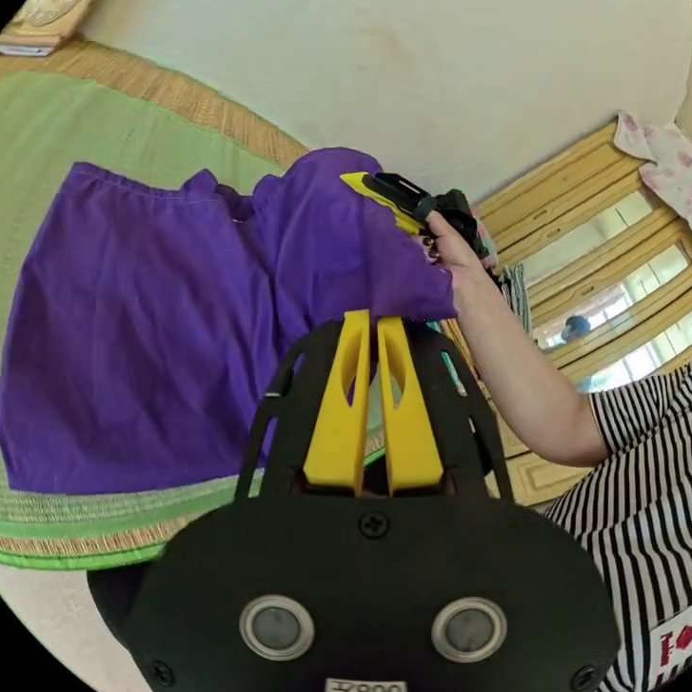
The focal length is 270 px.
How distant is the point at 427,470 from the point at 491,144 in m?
1.690

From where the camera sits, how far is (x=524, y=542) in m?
0.041

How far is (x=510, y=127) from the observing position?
950 mm

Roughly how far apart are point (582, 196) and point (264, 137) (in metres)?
1.775

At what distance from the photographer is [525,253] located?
1.356m

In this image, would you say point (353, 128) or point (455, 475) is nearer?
point (455, 475)

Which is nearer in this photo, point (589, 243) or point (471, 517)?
point (471, 517)

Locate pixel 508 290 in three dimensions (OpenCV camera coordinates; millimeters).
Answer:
(760, -251, 1091)

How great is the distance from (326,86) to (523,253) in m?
1.425

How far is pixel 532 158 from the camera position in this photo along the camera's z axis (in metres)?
1.184

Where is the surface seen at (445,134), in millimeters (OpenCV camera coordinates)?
(463, -1018, 983)

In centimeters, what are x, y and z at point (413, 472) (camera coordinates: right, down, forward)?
(1.7, 3.3, 6.5)

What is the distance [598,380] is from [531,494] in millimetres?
819

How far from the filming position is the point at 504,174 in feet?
4.299

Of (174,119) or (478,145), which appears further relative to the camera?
(478,145)

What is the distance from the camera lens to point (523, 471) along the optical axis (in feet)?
4.389

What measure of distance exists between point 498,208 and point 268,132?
4.860ft

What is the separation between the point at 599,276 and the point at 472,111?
1.178 metres

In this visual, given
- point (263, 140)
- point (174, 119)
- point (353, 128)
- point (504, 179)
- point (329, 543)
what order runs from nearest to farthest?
point (329, 543)
point (174, 119)
point (263, 140)
point (353, 128)
point (504, 179)

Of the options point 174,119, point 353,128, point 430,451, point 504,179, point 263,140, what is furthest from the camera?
point 504,179

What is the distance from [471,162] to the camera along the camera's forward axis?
1.182 meters

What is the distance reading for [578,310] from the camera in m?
1.209

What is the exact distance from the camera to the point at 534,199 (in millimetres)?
1272
